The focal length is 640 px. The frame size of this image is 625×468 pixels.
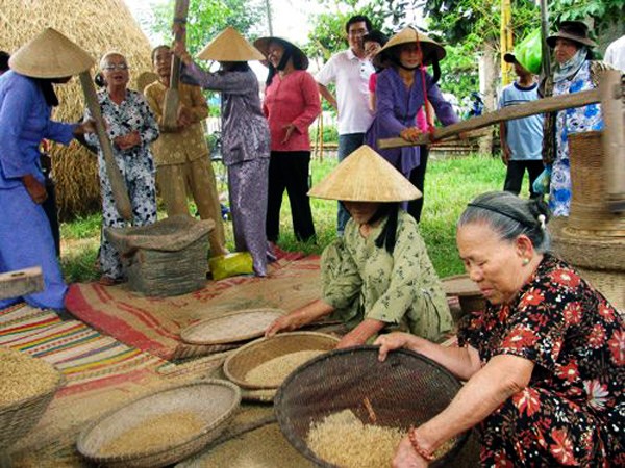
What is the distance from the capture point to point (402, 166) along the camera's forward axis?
4.59 metres

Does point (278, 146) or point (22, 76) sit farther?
point (278, 146)

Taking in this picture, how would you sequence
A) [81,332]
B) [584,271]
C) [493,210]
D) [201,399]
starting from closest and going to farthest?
[493,210] → [201,399] → [584,271] → [81,332]

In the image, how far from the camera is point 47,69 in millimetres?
4051

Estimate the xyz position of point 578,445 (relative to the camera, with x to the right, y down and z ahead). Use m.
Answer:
(0.67, 0.54, 1.61)

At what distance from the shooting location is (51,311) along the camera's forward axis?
4223 millimetres

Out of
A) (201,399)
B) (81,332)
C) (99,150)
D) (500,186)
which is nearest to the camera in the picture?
(201,399)

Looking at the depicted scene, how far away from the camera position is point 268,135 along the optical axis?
15.9 feet

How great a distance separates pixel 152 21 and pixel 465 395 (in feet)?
59.0

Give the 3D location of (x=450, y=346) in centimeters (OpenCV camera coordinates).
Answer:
(51, 42, 238)

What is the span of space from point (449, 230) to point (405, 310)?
333 cm

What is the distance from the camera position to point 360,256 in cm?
289

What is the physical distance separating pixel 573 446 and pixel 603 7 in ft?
20.4

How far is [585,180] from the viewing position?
317 cm

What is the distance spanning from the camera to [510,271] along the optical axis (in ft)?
5.68

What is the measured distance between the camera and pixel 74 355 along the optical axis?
345 centimetres

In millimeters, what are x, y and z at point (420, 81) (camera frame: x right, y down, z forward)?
(749, -1061, 4445)

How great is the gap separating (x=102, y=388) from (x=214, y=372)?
1.71 ft

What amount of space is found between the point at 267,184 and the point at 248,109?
0.58 metres

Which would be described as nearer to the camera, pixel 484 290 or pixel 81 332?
pixel 484 290

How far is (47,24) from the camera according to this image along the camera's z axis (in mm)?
6957

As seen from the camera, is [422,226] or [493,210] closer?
[493,210]

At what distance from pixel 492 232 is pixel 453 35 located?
8.75 metres
